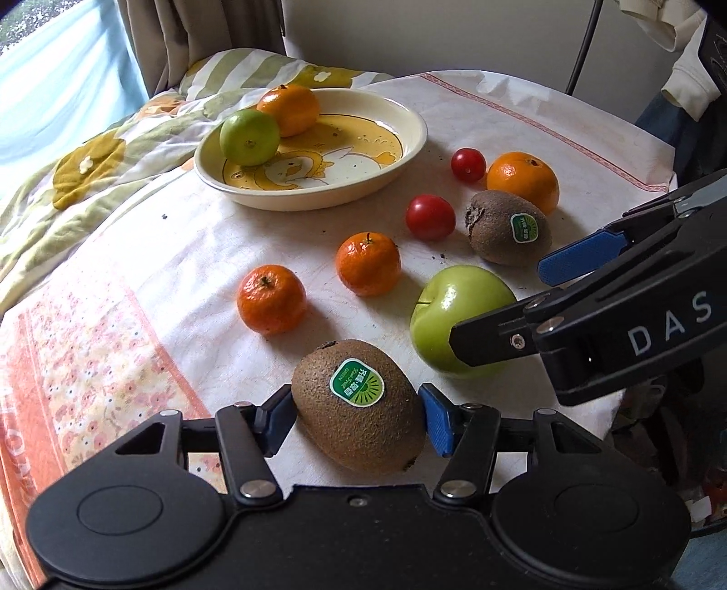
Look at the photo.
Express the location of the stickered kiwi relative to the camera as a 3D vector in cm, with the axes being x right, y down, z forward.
(0.1, 3.5, 12.3)
